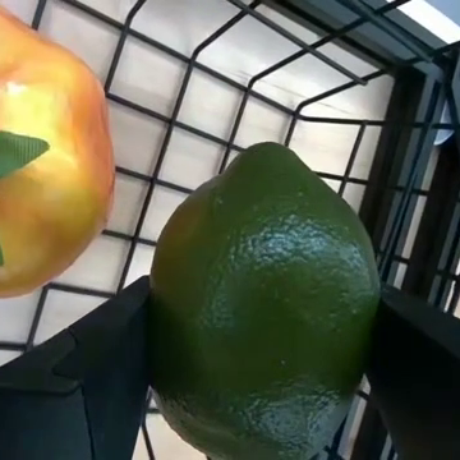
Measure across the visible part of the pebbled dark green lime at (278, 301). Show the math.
Actual size ≈ 4.8 cm
Endpoints: (151, 301), (377, 301)
Apparent size = 377 - 151 = 226 px
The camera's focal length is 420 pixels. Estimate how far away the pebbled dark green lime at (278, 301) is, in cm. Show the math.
Depth = focal length · actual size / apparent size = 420 · 4.8 / 226 = 8.9 cm
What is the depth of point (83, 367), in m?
0.061
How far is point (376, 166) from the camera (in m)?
0.224
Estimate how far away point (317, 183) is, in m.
0.093
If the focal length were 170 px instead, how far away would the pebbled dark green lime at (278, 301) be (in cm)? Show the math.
Depth = focal length · actual size / apparent size = 170 · 4.8 / 226 = 3.6 cm
